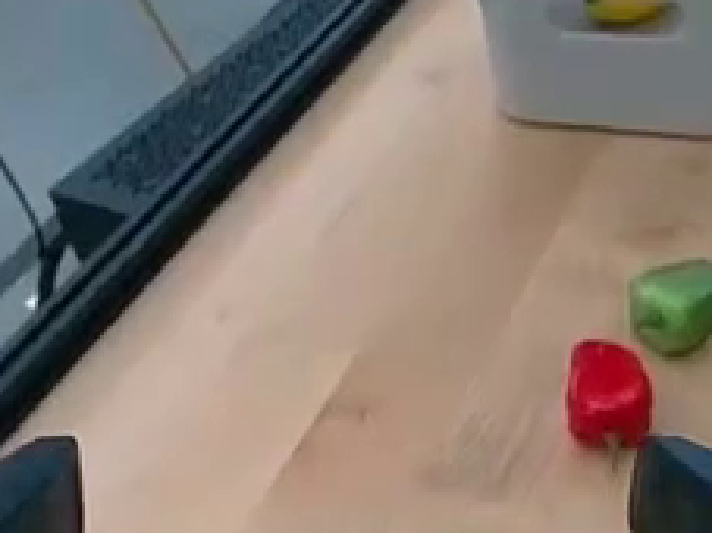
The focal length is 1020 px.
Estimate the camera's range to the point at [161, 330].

Around 17.0 inches

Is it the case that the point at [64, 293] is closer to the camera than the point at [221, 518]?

No

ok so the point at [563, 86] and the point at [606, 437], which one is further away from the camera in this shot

The point at [563, 86]

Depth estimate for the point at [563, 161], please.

Around 19.1 inches

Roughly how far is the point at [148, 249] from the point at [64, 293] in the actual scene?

Around 1.9 inches

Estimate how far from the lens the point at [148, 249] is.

Around 18.2 inches

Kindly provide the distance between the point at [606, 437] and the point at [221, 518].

Around 5.3 inches

